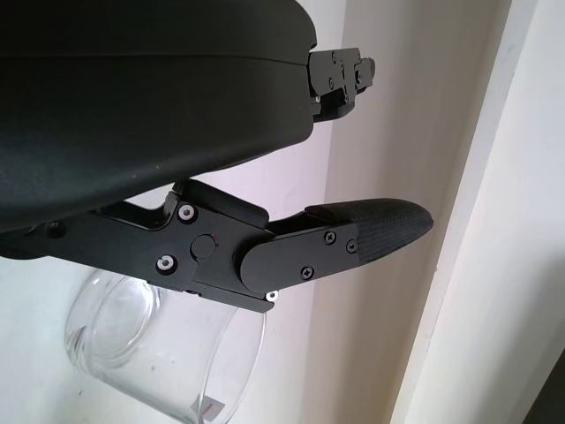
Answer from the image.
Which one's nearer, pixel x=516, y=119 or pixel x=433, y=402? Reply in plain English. pixel x=516, y=119
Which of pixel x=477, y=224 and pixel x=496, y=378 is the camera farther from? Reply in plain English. Probably pixel x=496, y=378.
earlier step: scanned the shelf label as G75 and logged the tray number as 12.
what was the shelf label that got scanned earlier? the shelf label was G75.
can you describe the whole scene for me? a black robot gripper with jointed fingers reaches in from the left over a pale surface. a clear, round glass-like container sits below it, partly hidden behind the lower finger. on the right there's a beige strip and a white edge, with a dark patch in the bottom corner.
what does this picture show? it shows a close-up of a black mechanical gripper in front of a clear cylindrical container on a light surface.
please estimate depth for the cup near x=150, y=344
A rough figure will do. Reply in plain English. It's roughly 14cm from the lens.
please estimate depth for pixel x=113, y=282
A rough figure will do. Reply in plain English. About 12cm from the camera.
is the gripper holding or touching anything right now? it doesn't look like it's gripping anything, though one finger passes in front of a clear glass container.
